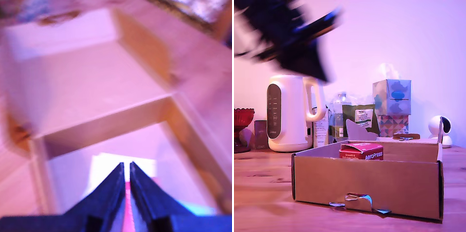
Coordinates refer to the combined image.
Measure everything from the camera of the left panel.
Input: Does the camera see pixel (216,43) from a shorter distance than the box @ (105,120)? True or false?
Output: False
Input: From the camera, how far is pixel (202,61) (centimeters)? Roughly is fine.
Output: 45 centimeters
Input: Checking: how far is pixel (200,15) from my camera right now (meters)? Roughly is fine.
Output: 0.59 meters
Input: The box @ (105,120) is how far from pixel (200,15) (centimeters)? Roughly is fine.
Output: 44 centimeters
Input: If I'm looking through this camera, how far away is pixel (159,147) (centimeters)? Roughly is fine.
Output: 33 centimeters
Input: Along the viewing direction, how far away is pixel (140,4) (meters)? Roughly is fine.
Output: 0.57 meters
